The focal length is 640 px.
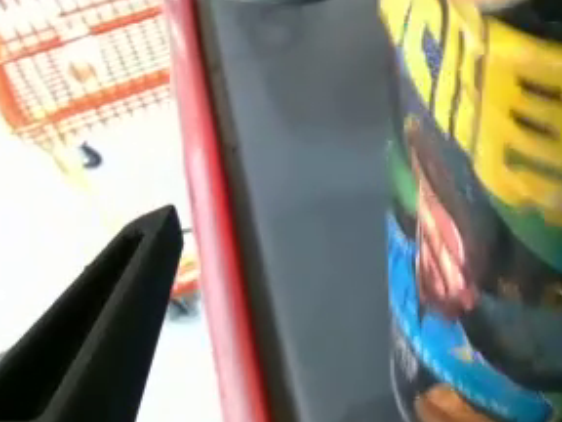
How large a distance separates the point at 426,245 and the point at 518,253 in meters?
0.019

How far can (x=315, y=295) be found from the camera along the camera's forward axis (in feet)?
0.679

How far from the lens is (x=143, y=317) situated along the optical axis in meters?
0.108

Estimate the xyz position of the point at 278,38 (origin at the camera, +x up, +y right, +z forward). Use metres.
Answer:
(0.077, 0.000, 0.293)

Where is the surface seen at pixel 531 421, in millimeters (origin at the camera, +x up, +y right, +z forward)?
(-41, 49, 116)

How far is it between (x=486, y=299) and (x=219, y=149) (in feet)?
0.577

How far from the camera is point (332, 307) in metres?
0.203

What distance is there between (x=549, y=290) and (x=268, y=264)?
0.452 feet

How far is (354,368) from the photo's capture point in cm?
18.9

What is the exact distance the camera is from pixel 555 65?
2.55 inches

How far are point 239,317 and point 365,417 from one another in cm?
5.3

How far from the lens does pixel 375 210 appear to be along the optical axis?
0.224 metres

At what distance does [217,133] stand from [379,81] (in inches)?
2.75

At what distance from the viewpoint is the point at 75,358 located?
9.6cm

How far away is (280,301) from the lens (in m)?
0.208

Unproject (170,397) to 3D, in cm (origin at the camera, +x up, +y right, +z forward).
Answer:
(-37.6, -21.7, 131.5)

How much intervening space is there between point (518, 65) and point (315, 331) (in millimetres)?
143

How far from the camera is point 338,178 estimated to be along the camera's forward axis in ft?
0.776

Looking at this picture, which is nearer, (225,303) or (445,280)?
(445,280)

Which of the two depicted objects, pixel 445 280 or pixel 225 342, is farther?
pixel 225 342
